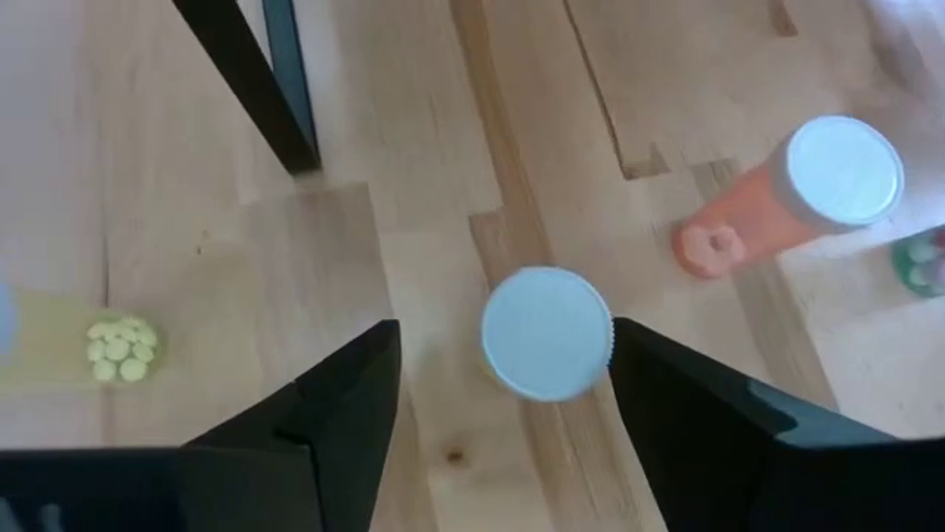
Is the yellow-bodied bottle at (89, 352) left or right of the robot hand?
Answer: left
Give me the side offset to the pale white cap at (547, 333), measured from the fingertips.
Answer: 0.4 cm to the right
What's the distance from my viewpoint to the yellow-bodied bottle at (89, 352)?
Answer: approximately 14.3 cm
